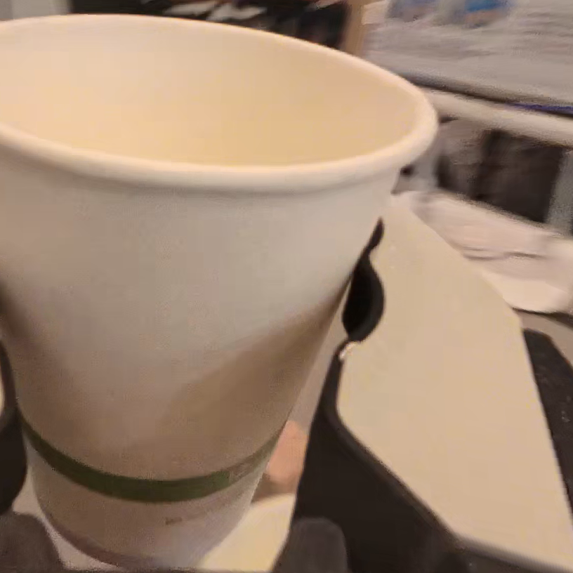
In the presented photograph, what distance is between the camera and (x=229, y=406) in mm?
103

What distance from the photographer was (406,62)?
587 millimetres

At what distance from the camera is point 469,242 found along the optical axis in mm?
653

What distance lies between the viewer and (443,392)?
8.3 centimetres

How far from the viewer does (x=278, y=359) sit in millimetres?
101

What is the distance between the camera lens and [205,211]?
0.234 ft

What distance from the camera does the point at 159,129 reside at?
0.136 m

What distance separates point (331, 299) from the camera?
0.102 m

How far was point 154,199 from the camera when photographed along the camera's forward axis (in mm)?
69
